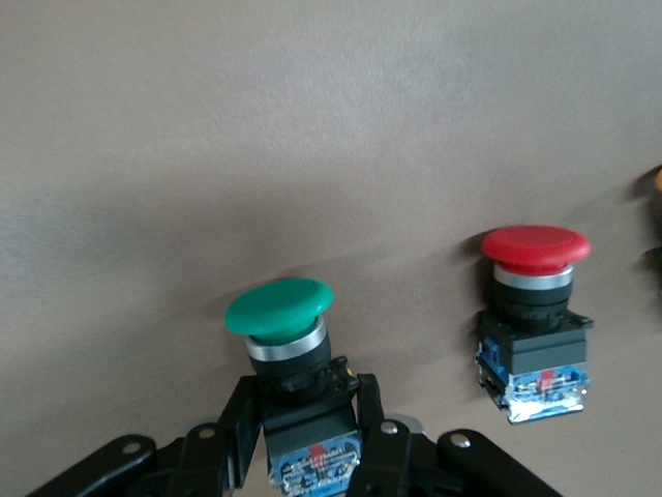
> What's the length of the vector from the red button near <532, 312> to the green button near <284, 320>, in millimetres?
96 millimetres
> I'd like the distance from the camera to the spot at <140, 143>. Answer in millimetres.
147 millimetres
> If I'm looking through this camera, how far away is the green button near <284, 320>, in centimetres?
13.1 centimetres
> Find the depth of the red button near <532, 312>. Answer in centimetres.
15.5 centimetres
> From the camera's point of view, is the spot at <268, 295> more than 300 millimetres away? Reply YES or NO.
NO
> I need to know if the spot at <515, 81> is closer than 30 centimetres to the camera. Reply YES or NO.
YES
